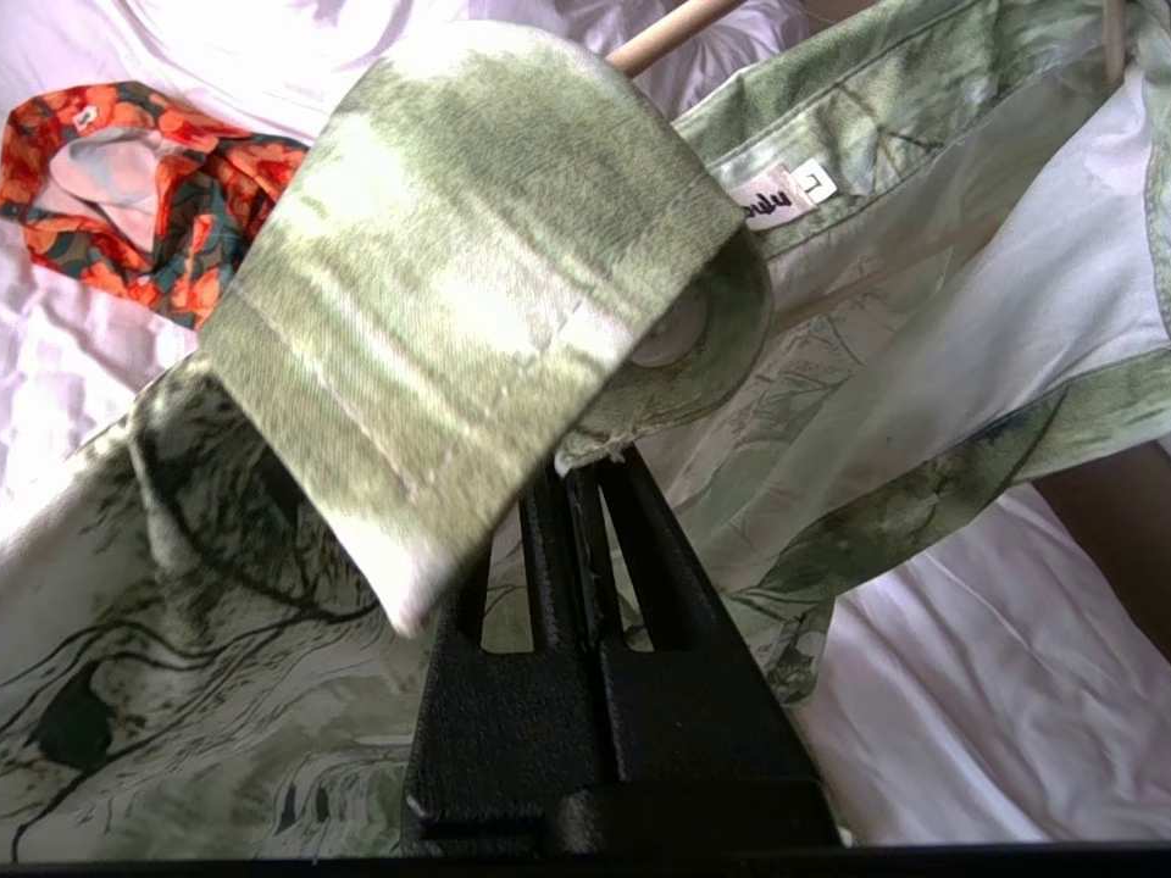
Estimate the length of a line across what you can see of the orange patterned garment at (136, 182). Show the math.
Physical span ≈ 21.1 cm
Opposite edges: (94, 286), (171, 101)
Apparent span = √((171 - 94)² + (286 - 101)²) = 200 px
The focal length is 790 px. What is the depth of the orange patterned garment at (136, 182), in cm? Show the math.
Depth = focal length × physical span / apparent span = 790 × 21.1 / 200 = 83.3 cm
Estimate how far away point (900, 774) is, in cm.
56.1
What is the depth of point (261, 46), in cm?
81.2
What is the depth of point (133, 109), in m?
0.832
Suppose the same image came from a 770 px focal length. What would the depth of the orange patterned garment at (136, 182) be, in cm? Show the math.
Depth = focal length × physical span / apparent span = 770 × 21.1 / 200 = 81.2 cm
